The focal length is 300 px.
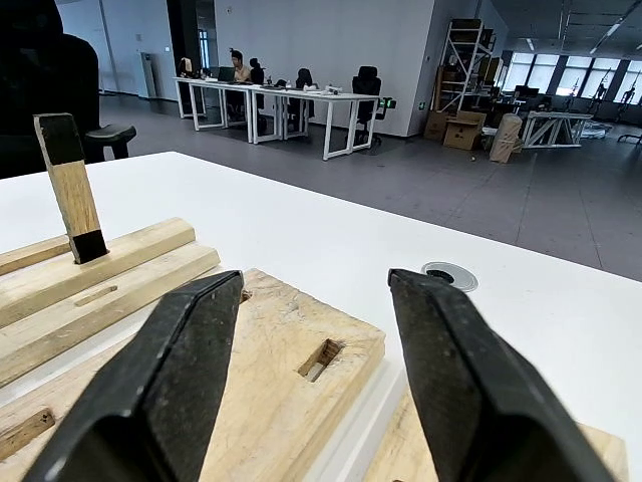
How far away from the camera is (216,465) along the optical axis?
14.0cm

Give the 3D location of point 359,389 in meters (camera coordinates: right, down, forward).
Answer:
(0.027, 0.083, 0.197)

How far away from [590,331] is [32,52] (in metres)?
1.473

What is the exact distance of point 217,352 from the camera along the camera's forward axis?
8.0 centimetres

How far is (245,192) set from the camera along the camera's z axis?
0.529 meters

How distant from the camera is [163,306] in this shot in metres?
0.069

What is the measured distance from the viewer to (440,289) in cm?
7.4

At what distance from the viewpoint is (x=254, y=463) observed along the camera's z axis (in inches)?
5.57

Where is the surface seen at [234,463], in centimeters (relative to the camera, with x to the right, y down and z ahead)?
(-3.8, 9.4, 14.1)

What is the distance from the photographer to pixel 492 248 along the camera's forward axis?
400 mm

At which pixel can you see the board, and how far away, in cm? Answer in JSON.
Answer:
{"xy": [282, 392], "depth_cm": 17.4}

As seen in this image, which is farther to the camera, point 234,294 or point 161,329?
point 234,294

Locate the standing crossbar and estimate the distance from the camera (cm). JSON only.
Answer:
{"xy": [68, 187], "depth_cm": 25.1}

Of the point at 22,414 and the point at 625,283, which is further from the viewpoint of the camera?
the point at 625,283

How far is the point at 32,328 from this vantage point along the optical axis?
0.215 m

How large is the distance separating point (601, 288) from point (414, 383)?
1.244ft

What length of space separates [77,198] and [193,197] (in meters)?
0.246

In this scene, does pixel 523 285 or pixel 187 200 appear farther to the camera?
pixel 187 200

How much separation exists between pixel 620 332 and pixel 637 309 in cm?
5.9
